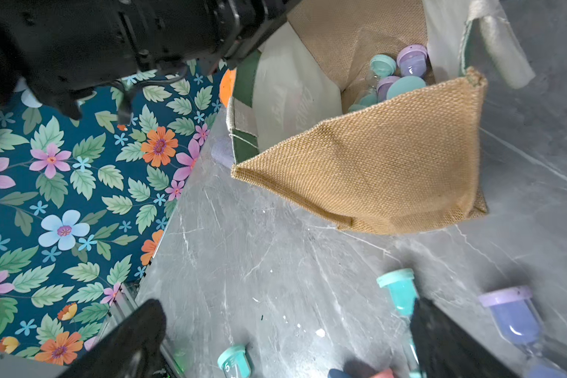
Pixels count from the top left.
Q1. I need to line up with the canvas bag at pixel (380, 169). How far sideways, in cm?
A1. right by 8.4

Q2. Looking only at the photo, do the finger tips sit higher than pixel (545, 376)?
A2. yes

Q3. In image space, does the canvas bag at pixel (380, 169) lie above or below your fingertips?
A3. above

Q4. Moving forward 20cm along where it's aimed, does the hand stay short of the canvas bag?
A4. no

